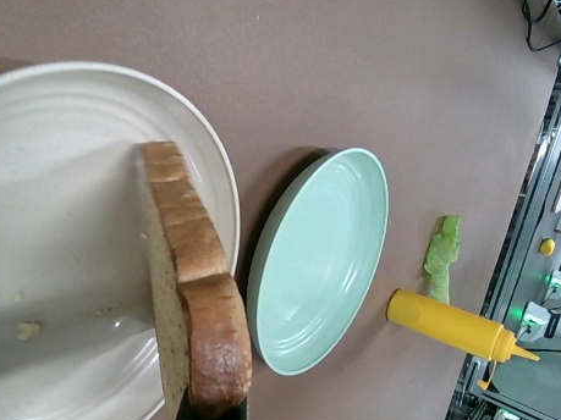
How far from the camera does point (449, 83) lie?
0.60 m

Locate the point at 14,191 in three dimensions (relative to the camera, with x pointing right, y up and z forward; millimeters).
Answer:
(-110, 8, 187)

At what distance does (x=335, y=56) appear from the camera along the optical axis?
0.38 m

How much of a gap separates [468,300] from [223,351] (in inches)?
43.02

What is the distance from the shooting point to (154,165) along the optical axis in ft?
0.63

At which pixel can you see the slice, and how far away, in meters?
[196,316], 0.125 meters

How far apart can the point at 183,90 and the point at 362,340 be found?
17.45 inches

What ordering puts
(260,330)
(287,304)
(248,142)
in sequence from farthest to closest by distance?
1. (287,304)
2. (260,330)
3. (248,142)

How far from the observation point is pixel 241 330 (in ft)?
0.42

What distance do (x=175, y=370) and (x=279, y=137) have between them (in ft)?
0.72

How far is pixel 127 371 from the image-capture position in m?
0.26

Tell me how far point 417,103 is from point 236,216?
0.31 meters

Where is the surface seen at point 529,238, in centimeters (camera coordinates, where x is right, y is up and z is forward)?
(91.7, -10.9, 181.3)

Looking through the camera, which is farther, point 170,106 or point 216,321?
point 170,106

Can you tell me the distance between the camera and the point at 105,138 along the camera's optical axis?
0.21 meters

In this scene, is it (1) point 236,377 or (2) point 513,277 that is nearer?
(1) point 236,377

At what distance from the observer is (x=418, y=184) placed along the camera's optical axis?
2.000 feet

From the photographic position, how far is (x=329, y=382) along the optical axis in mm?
554
